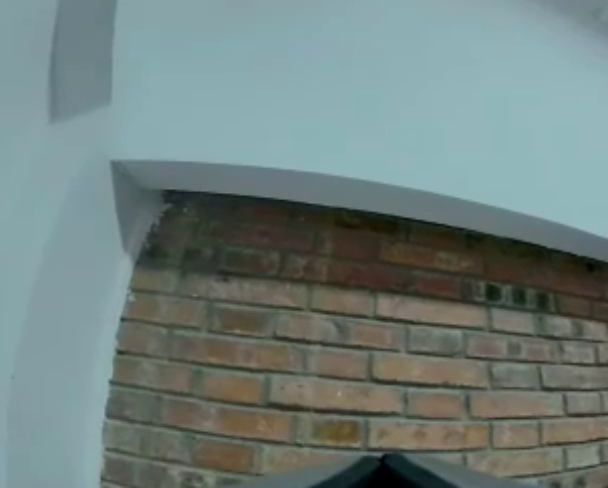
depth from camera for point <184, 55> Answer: around 65 cm
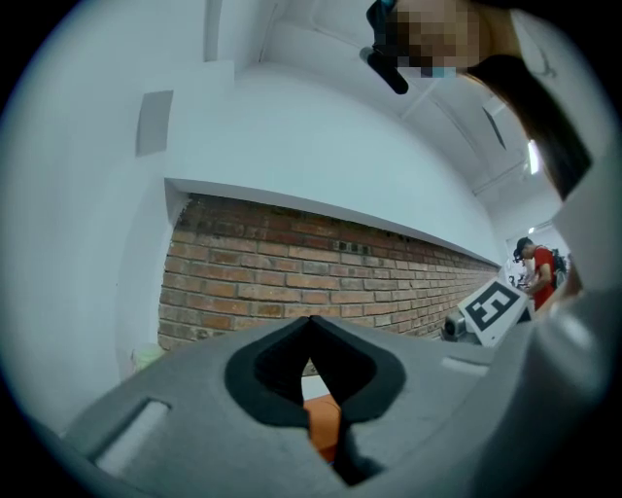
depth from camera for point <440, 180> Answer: around 116 cm
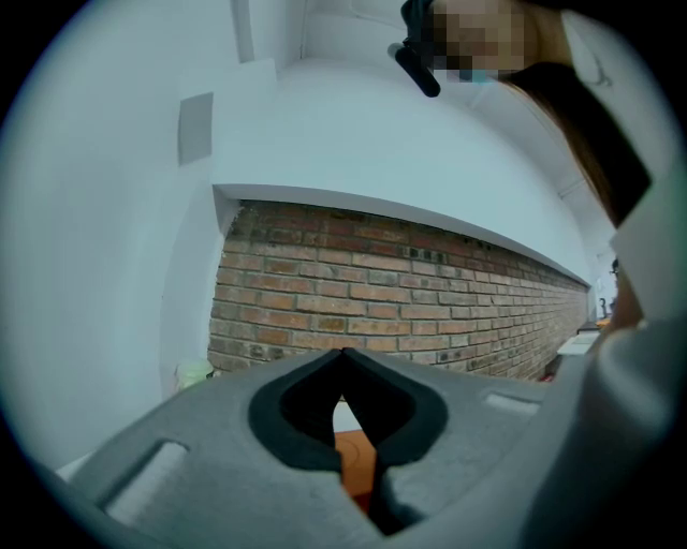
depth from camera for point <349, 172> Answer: around 49 cm
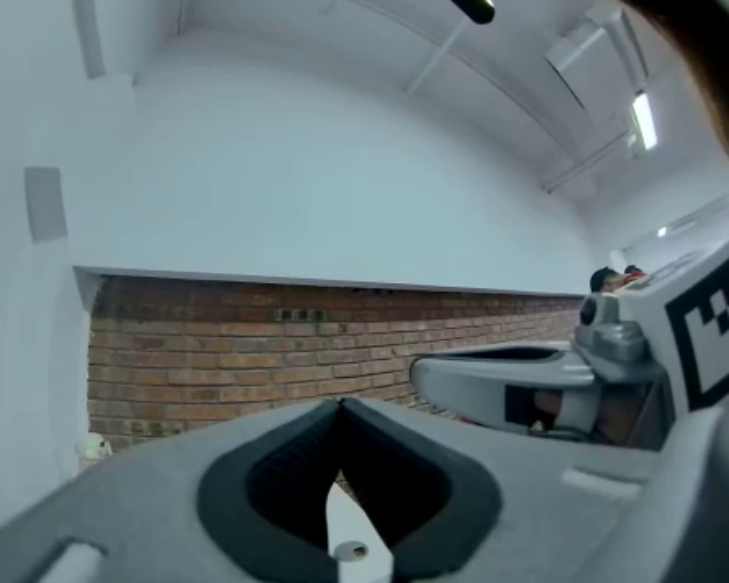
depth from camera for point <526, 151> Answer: around 257 cm
